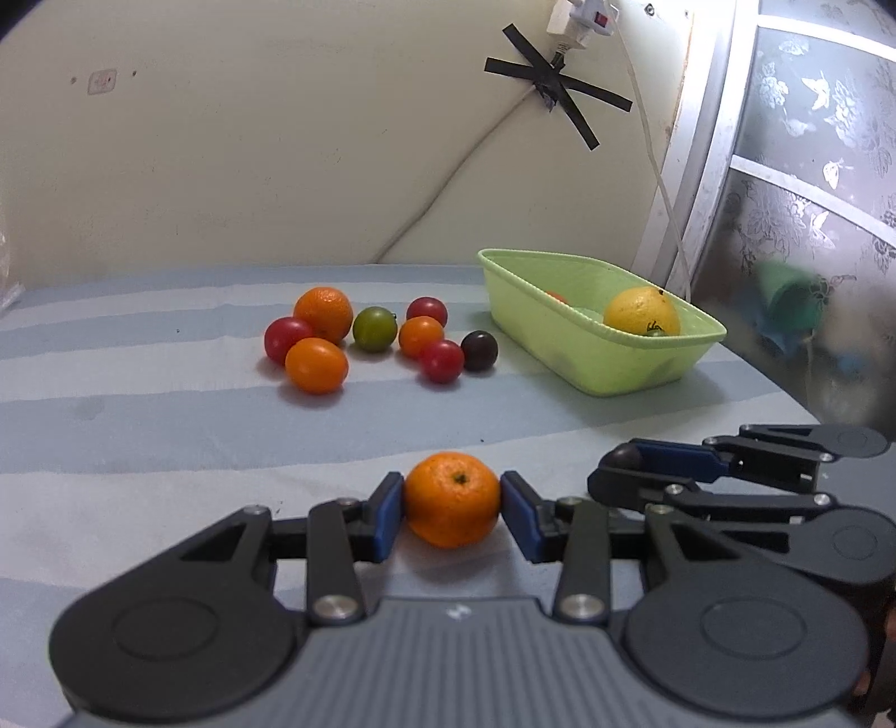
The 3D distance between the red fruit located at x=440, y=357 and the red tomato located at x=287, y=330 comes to 8.6 cm.
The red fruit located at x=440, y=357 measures 2.5 cm across.
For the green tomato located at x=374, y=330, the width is 2.8 cm.
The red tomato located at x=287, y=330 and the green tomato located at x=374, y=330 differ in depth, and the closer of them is the red tomato.
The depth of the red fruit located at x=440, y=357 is 23.2 cm.
